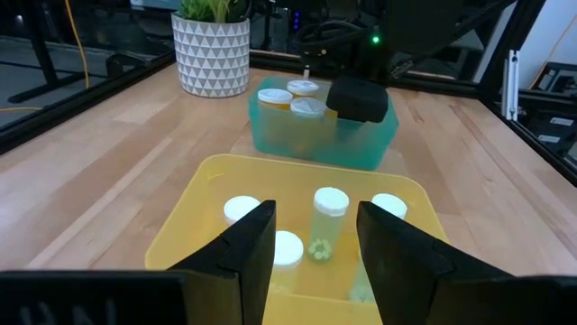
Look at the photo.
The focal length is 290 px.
The small bottle located at (331, 199) is at a depth of 0.227 m.
Centering the tool tip on the small bottle located at (331, 199) calls for a sideways translation of 0.021 m to the right.
The Euclidean distance from the gripper fingertips to the yellow bin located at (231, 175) is 0.167 m.
